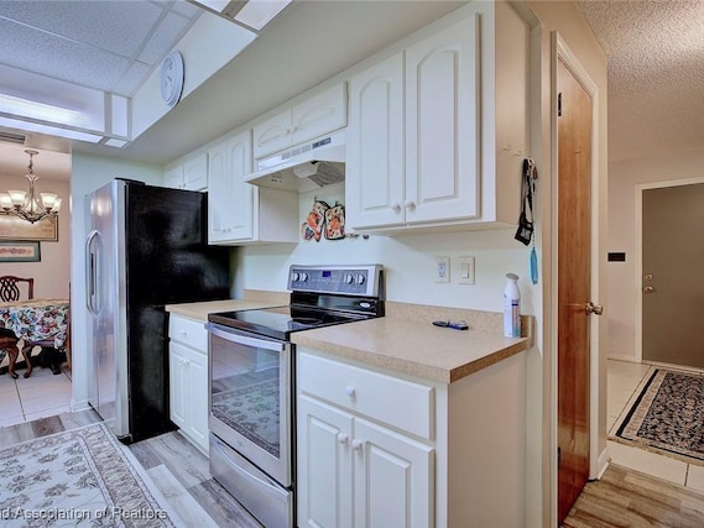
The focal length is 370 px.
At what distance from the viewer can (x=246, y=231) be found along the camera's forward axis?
2.41m

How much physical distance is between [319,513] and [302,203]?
1774 mm

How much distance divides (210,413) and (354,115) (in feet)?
5.73

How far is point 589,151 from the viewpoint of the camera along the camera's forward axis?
2057mm

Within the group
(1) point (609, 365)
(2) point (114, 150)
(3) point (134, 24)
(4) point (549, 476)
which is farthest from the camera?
(1) point (609, 365)

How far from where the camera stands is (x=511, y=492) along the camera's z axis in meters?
1.45

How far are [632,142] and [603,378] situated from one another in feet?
9.31

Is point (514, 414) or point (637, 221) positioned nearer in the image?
point (514, 414)

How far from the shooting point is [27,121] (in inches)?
95.6

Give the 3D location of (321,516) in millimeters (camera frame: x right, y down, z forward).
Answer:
(-123, 986, 1442)

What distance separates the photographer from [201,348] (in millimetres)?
2167

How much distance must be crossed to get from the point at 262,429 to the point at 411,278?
3.34 feet

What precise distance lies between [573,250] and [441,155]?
899mm

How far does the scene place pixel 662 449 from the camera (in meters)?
2.38

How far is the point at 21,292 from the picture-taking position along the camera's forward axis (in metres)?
4.96

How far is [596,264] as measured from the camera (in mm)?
2113

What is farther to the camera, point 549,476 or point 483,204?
point 549,476

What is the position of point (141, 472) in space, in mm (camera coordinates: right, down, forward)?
(-1187, 1178, 2038)

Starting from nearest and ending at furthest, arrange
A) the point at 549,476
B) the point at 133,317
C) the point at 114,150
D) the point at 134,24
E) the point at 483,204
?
the point at 483,204, the point at 549,476, the point at 134,24, the point at 133,317, the point at 114,150

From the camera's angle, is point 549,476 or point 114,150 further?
point 114,150

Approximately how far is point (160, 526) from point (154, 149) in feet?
8.57

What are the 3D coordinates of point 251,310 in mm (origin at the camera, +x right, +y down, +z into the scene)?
(-608, 284, 2210)

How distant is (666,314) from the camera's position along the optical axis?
168 inches
